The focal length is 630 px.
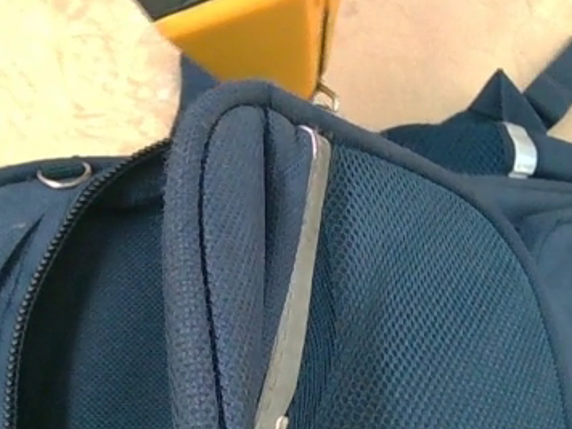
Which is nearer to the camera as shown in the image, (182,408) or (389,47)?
(182,408)

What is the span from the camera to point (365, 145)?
0.427 feet

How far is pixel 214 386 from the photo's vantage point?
0.07 m

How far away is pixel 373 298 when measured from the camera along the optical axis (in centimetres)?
12.4

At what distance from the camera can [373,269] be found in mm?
125

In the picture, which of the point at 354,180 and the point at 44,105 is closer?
the point at 354,180

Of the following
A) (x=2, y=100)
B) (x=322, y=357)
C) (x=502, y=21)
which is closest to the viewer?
(x=322, y=357)

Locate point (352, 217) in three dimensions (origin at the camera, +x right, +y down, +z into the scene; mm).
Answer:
(13, 1, 126)

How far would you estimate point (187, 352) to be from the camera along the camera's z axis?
7.4 cm

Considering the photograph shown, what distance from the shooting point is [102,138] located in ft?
1.03

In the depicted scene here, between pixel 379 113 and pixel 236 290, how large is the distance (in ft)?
0.97

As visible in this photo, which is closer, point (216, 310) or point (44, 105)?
point (216, 310)

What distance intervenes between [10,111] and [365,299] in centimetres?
25.3

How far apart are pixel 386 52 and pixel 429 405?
303mm

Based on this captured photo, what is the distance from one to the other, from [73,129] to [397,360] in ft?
0.80

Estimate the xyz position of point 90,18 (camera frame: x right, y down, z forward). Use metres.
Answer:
(-0.111, -0.111, 0.354)

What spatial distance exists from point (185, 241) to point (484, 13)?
1.310 feet

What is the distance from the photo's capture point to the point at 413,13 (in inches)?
16.37

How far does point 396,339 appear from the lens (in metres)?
0.12

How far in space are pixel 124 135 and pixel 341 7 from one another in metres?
0.17

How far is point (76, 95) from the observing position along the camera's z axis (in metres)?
0.33

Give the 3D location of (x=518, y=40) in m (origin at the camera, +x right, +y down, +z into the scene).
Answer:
(0.146, -0.109, 0.424)

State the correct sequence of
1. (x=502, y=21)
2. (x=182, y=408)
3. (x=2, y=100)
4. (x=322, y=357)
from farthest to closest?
(x=502, y=21) > (x=2, y=100) > (x=322, y=357) > (x=182, y=408)
